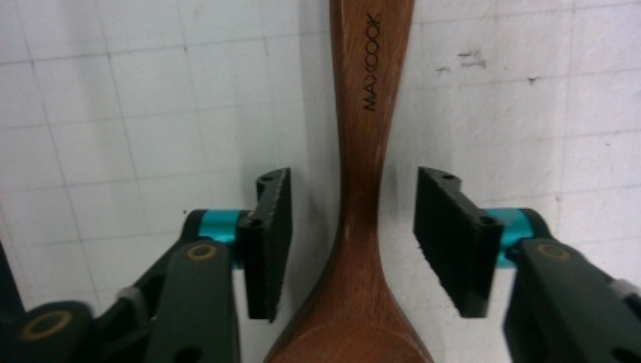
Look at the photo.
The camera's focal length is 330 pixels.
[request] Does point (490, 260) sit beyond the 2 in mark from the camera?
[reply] Yep
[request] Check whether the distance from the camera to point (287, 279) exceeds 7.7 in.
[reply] Nope
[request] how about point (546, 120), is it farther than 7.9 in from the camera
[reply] Nope
